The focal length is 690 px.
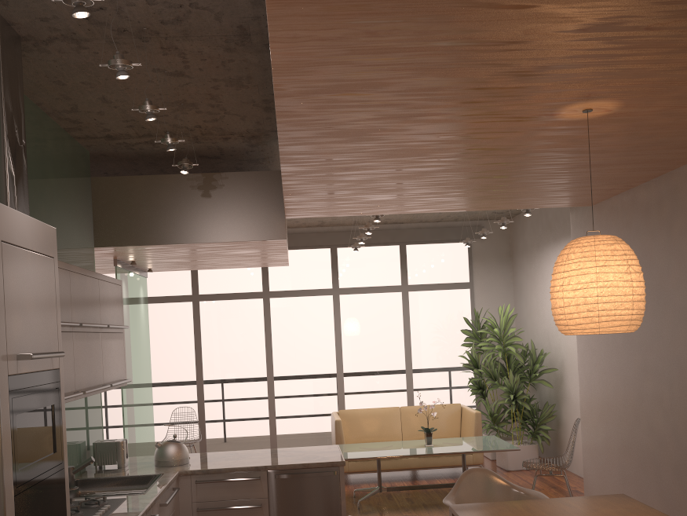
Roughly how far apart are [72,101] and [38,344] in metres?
2.64

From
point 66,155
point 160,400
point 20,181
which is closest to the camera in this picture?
point 20,181

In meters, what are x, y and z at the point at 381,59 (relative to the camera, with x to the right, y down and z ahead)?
(0.13, -0.70, 2.57)

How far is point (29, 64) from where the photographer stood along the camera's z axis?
3.97 metres

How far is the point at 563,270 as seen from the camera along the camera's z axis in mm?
3147

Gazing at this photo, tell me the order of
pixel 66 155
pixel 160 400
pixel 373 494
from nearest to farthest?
pixel 66 155 → pixel 373 494 → pixel 160 400

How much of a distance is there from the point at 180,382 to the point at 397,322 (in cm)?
327

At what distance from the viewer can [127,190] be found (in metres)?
5.72

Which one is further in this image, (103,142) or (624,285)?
(103,142)

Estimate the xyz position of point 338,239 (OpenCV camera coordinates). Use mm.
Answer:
(-81, -267, 10207)

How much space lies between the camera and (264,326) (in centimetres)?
1003

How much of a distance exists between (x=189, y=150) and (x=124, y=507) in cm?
309

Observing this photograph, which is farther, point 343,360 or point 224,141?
point 343,360

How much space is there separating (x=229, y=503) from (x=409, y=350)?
5.64 metres

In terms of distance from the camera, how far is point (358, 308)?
1016cm

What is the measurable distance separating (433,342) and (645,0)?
26.9 feet

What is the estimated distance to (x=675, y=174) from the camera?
4.68m

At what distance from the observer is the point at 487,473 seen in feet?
15.1

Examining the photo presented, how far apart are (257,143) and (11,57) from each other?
8.07 feet

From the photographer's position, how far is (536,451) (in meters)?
8.53

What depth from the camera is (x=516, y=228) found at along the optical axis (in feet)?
33.4

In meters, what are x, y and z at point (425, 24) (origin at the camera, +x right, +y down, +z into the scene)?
(0.26, -0.74, 2.31)

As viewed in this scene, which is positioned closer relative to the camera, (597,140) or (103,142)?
(597,140)
